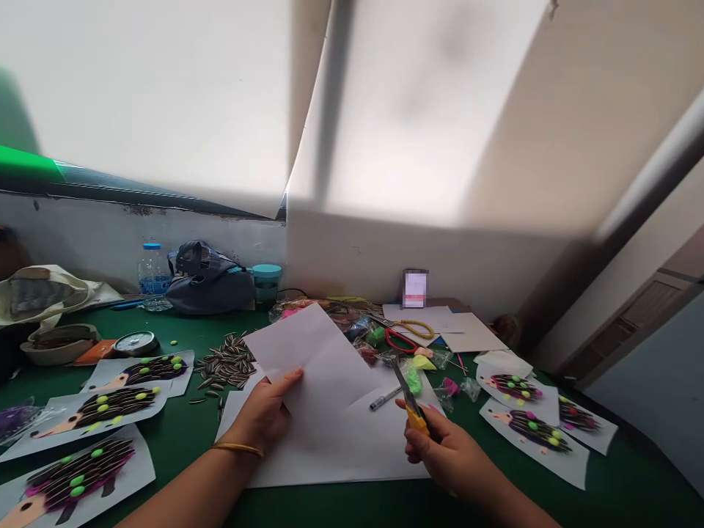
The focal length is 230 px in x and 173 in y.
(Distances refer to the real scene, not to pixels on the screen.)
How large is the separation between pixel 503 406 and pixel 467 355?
150mm

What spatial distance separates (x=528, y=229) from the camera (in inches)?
28.59

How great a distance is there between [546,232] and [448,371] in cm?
64.6

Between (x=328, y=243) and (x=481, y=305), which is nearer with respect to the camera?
(x=328, y=243)

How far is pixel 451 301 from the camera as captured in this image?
2.634 feet

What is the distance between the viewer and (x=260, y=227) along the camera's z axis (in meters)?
0.639

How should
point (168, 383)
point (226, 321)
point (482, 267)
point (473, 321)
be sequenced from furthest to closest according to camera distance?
point (482, 267), point (473, 321), point (226, 321), point (168, 383)

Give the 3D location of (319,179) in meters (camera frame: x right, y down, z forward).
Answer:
(-0.079, -0.276, 0.583)

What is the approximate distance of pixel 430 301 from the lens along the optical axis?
80.7 cm

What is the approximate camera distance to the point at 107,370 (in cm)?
42.1

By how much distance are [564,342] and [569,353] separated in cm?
5.1

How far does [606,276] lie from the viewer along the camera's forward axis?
704 millimetres

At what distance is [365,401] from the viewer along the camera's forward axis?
1.372ft

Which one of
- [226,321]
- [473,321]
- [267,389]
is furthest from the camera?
[473,321]

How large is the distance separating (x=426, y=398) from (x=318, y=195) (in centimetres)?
64.0

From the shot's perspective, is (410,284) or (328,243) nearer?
(328,243)

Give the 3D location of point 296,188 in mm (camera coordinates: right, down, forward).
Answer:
(-137, -245, 584)

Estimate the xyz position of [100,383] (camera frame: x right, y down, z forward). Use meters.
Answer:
(-0.431, 0.273, 0.405)

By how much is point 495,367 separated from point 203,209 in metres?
0.881

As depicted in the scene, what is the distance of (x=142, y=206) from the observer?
23.10 inches

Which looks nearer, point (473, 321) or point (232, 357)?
point (232, 357)

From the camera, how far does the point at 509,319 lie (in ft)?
3.057

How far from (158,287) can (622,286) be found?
4.140 feet
